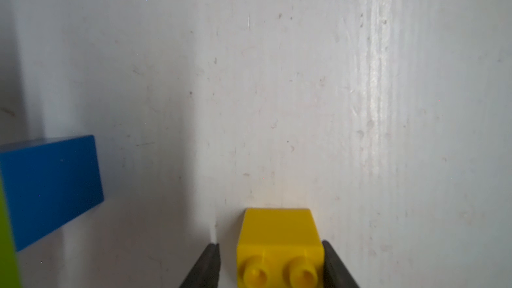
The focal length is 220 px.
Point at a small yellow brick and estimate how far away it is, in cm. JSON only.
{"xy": [278, 249], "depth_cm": 7.9}
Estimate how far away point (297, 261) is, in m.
0.077
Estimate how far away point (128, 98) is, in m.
0.104
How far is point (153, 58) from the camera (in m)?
0.102
